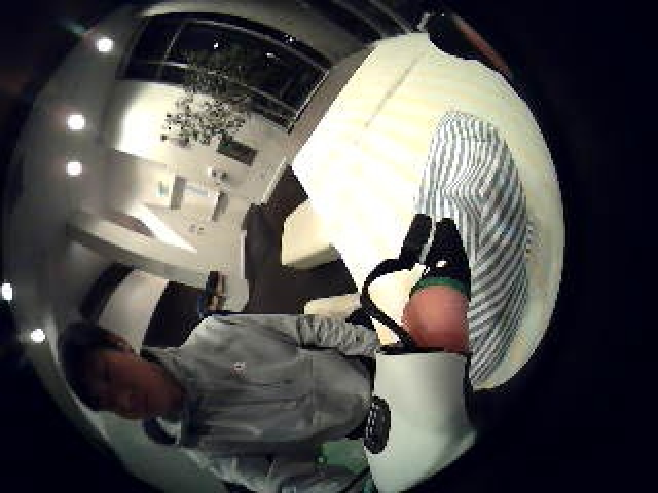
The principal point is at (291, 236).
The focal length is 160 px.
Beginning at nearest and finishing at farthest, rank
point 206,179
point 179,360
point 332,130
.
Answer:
point 179,360 → point 332,130 → point 206,179

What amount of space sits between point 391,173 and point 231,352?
540 mm

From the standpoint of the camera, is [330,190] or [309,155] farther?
[309,155]

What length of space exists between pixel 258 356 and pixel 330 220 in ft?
1.276

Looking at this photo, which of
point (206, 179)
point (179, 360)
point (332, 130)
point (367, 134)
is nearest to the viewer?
point (179, 360)

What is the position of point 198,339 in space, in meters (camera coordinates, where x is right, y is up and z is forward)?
(-0.247, -0.277, 0.332)

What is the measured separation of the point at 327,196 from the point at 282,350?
441mm

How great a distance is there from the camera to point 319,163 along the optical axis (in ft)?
1.842

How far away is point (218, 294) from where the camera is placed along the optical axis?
7.274 feet

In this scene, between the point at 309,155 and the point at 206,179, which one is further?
the point at 206,179

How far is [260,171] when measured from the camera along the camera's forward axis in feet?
9.510

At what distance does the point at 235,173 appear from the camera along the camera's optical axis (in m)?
2.800

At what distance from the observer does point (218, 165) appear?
2.613 meters

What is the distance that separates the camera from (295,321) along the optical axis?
1.406 feet

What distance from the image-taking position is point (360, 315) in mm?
503

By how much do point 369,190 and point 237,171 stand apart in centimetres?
295.5

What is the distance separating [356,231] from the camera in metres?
0.329

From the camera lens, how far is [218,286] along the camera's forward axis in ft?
7.470

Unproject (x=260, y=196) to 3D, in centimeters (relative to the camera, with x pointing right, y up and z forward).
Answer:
(-66.3, 82.7, 322.6)

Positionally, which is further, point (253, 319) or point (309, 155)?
point (309, 155)

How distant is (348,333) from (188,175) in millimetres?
3339

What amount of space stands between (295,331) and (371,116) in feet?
2.226

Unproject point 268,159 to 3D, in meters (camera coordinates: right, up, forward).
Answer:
(-0.444, 1.442, 2.792)
